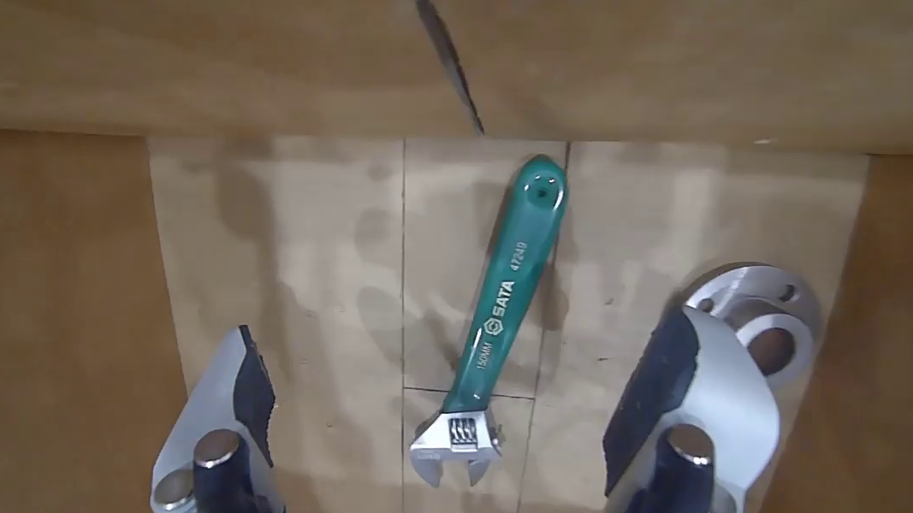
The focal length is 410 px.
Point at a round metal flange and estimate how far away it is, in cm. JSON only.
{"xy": [767, 304], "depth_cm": 14.4}
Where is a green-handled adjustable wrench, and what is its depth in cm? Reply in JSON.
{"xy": [464, 430], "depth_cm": 17.5}
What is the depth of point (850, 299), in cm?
14.3
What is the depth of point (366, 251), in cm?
17.2
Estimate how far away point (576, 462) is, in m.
0.191
